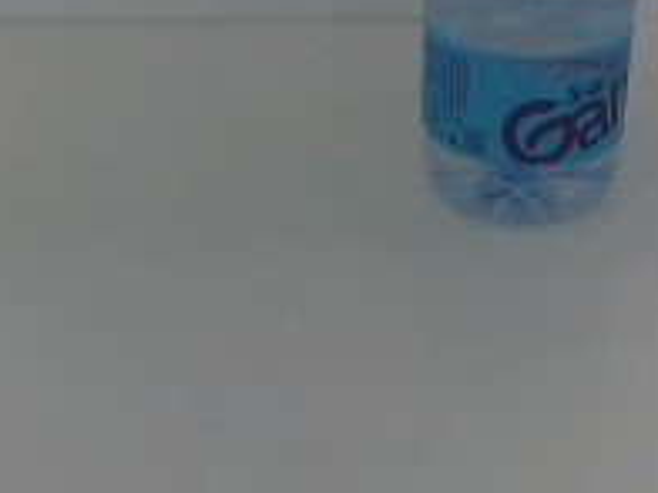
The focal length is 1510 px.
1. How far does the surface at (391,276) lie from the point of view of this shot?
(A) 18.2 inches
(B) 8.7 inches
A
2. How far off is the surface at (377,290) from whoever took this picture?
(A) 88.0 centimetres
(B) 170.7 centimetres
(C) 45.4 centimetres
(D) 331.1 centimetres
C
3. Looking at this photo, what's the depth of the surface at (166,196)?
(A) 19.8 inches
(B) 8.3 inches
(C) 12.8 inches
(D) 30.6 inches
A
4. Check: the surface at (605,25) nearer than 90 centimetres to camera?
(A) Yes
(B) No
A
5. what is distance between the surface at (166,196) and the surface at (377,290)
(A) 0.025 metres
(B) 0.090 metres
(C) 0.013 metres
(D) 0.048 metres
B
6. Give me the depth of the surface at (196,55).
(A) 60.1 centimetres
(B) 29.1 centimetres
A
